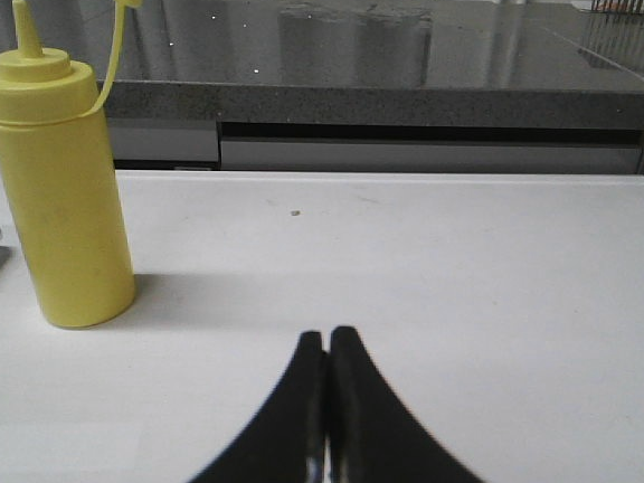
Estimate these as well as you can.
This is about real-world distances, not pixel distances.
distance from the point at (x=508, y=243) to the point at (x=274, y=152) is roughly 0.259 m
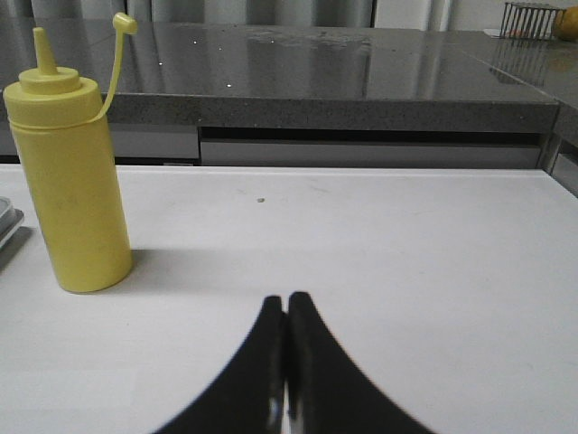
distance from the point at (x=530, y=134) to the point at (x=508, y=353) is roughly 0.388 m
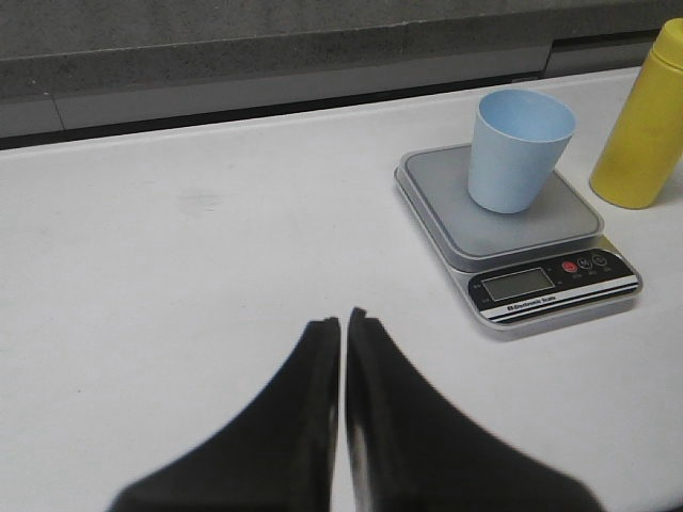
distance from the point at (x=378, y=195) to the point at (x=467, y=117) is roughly 0.186 m
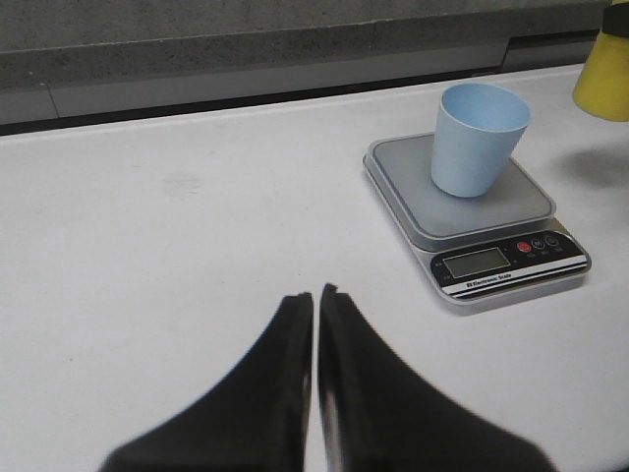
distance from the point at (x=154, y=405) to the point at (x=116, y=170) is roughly 0.268 m
